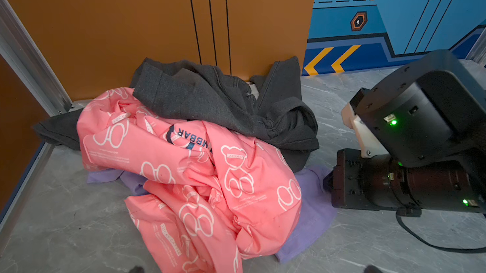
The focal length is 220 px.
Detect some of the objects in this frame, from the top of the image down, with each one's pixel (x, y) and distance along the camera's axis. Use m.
dark gray cloth: [279, 117], 0.332 m
dark gray cloth: [61, 129], 0.399 m
purple cloth: [135, 182], 0.312 m
purple cloth: [317, 214], 0.337 m

